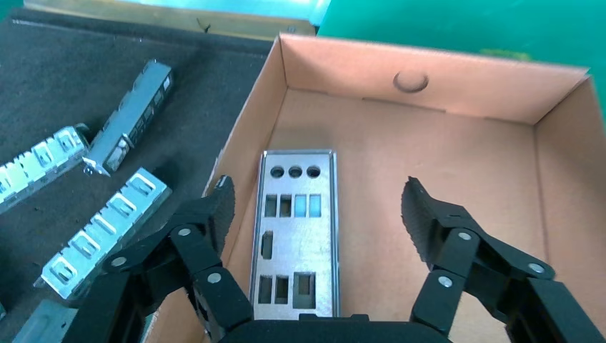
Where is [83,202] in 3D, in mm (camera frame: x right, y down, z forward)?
(-195, 24, 273)

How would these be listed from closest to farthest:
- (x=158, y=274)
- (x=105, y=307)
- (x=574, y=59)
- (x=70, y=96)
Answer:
1. (x=105, y=307)
2. (x=158, y=274)
3. (x=574, y=59)
4. (x=70, y=96)

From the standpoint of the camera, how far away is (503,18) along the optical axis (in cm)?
27.6

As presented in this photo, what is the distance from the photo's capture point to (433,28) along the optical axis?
0.29m

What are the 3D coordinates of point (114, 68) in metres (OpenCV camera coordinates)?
(-0.223, -0.126, 0.365)

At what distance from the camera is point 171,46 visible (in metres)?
0.38

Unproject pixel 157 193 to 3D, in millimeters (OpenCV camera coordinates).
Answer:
(-124, 15, 263)

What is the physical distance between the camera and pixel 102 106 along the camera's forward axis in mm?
335

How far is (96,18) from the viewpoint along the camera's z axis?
0.42 meters

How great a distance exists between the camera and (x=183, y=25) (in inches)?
15.39

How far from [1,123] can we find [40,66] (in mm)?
90

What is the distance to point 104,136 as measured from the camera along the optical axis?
0.28 meters

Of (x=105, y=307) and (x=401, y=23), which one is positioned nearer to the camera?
(x=105, y=307)

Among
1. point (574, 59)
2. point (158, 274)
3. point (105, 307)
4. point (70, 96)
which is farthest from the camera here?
point (70, 96)

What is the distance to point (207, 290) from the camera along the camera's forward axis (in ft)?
0.28

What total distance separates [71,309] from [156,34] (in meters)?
0.32

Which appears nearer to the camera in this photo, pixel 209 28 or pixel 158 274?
pixel 158 274

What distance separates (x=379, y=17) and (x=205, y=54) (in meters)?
0.20

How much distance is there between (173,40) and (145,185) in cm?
21.0

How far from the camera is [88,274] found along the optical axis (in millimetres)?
230

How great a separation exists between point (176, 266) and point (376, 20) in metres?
0.28

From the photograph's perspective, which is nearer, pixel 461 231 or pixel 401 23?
pixel 461 231

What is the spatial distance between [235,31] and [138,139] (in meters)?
0.17
